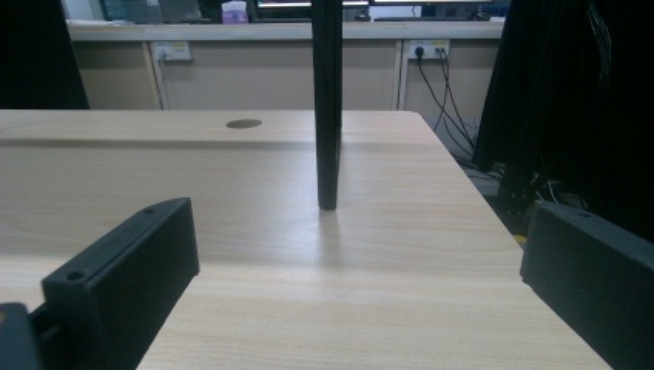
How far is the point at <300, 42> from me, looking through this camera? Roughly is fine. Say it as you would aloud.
One thousand six hundred fourteen millimetres.

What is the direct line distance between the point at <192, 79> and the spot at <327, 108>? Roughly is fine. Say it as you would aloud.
One thousand seven hundred twenty-nine millimetres.

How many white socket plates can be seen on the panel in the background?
There are two white socket plates.

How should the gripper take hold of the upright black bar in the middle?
Close gently on both sides

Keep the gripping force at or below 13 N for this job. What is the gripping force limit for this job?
13 N

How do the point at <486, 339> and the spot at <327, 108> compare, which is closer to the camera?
The point at <486, 339>.

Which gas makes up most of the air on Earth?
Nitrogen

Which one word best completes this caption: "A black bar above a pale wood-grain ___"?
Table

